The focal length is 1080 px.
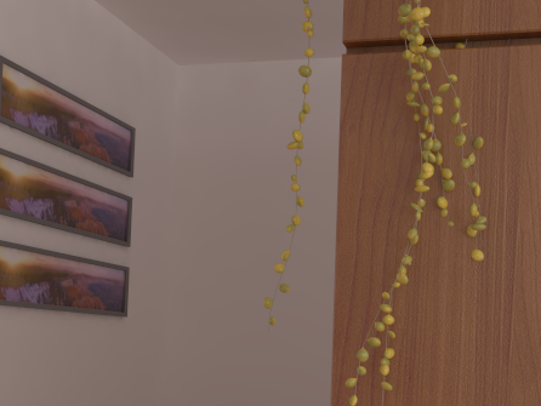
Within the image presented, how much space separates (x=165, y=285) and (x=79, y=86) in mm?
1465

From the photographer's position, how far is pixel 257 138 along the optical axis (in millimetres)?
5915

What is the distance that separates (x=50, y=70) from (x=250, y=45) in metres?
1.43

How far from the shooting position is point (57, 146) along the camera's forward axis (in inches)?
179

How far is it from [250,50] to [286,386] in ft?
5.86

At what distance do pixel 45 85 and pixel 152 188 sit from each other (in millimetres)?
1322

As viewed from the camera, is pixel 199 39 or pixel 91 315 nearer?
pixel 91 315

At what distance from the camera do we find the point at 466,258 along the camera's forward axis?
877 millimetres

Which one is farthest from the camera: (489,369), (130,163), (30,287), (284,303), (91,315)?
(284,303)

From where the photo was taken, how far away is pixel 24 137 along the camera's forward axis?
428cm

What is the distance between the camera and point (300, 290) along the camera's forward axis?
5741 mm

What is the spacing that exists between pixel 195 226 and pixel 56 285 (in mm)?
1512

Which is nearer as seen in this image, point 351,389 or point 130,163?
point 351,389

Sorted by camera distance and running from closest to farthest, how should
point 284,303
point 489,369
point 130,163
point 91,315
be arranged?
point 489,369
point 91,315
point 130,163
point 284,303

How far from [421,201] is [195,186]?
16.9 ft

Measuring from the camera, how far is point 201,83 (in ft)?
19.8

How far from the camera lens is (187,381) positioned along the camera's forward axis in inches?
229

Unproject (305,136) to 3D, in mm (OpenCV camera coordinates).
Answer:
(181, -354, 5850)

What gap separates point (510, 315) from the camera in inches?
34.0

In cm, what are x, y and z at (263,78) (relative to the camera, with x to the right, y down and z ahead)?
(-4, -68, 595)

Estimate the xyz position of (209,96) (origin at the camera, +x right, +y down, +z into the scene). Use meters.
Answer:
(-0.34, -0.59, 6.02)

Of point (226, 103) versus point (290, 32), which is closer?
point (290, 32)

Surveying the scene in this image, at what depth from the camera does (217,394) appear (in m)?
5.77
